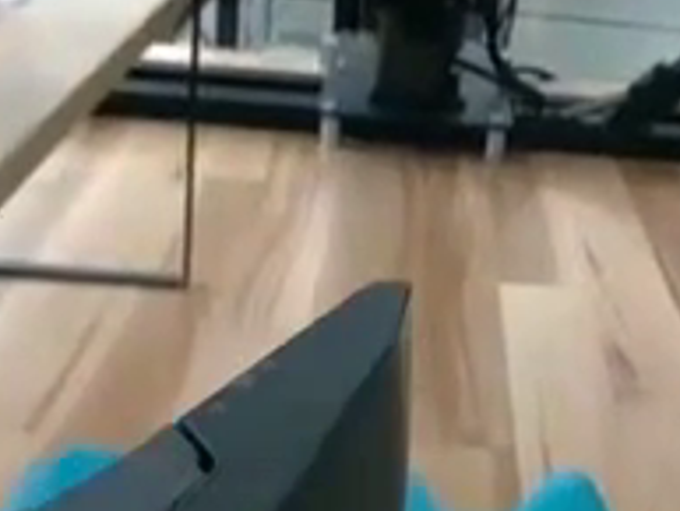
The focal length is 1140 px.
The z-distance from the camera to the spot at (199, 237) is sixty-one centimetres.
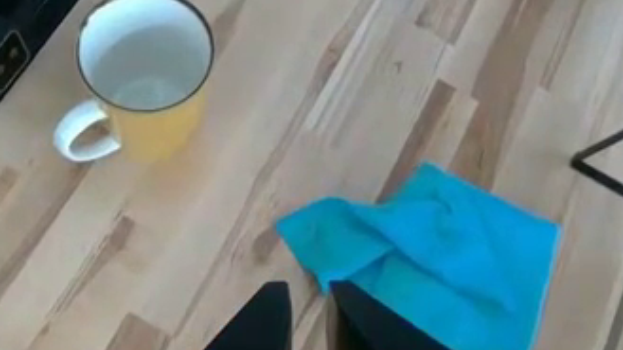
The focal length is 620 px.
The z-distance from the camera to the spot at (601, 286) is fifty-six centimetres.
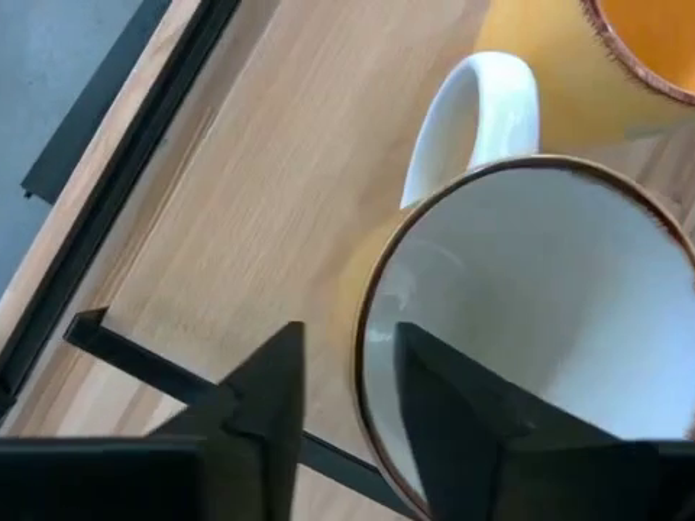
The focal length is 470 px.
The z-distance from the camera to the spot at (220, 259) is twenty-two centimetres.
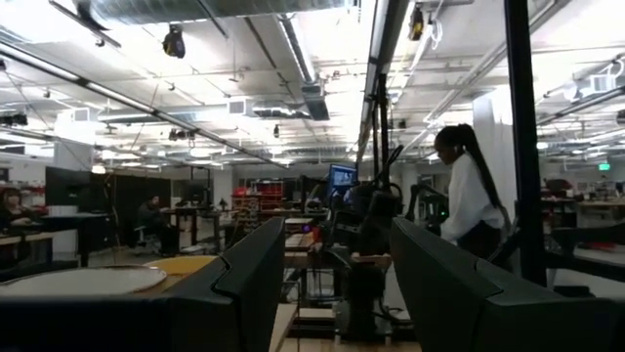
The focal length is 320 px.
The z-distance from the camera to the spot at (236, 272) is seven centimetres.
